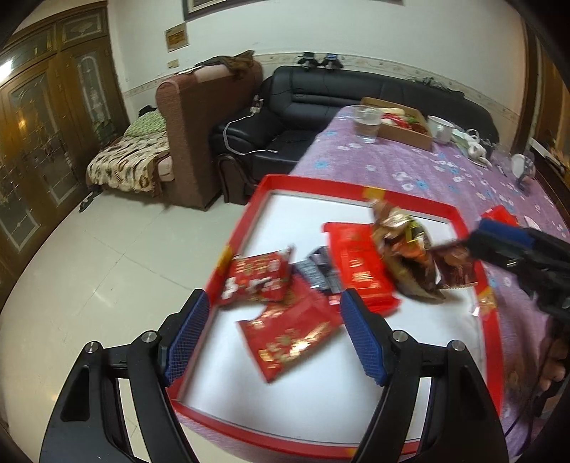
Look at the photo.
the small red packet at (258, 277)–the red-rimmed tray at (315, 412) distance (mm) = 108
the small red packet at (258, 277) actual length (mm) = 50
the red-rimmed tray depth from viewpoint (mm) = 109
